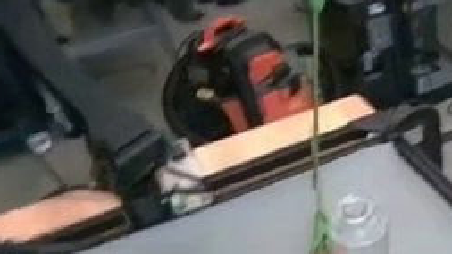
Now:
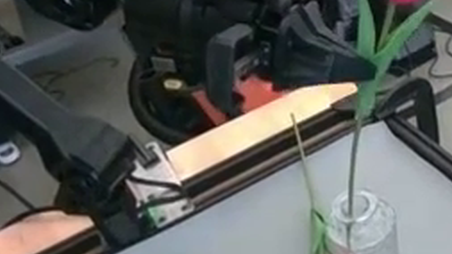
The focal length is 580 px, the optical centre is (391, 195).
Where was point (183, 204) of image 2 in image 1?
[203, 196]
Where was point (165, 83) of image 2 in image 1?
[197, 92]
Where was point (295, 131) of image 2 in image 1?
[311, 143]
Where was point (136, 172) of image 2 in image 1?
[167, 162]
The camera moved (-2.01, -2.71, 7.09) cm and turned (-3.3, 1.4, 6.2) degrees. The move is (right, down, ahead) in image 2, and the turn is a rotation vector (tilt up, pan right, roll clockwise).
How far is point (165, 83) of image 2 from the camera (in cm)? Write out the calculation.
Match in image 1: (197, 92)
Lens distortion: small
Without the rotation = (197, 92) rotated by (3.3, -1.4, -6.2) degrees = (167, 79)
Parallax in y = 79 - 83 = -4 px, too small to triangulate
Depth ≈ 189.3 cm
